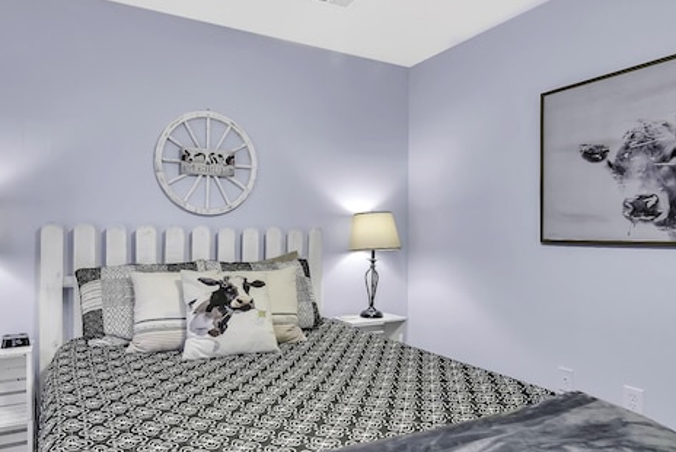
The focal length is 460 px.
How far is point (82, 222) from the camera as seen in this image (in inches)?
96.3

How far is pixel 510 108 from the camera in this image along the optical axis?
9.94 feet

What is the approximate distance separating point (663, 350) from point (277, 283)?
1.86m

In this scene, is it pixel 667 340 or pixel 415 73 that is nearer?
pixel 667 340

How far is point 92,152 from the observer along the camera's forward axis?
249cm

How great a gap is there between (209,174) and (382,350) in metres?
1.54

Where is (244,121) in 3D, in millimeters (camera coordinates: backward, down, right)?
(-2993, -684, -628)

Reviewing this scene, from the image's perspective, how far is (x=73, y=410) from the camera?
1.25 metres

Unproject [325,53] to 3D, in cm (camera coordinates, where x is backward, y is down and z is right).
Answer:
(-336, -125, -10)

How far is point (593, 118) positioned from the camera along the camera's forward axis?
8.45 feet

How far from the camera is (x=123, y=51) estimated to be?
2605 mm

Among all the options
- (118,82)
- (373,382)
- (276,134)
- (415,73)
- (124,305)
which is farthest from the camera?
(415,73)

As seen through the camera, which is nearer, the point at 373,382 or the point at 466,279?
the point at 373,382

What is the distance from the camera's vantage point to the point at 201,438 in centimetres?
109

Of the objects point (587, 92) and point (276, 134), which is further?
point (276, 134)

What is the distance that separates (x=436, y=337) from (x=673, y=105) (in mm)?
1991

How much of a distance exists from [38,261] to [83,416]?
1.45m

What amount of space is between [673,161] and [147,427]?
245 centimetres

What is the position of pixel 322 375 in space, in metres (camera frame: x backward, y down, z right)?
(-1.69, 0.56, -0.06)

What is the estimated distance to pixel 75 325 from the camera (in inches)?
92.8

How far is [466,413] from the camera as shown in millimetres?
1294

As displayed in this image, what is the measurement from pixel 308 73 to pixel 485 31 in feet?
3.96

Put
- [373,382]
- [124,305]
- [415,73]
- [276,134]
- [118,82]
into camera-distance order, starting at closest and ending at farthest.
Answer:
[373,382] → [124,305] → [118,82] → [276,134] → [415,73]
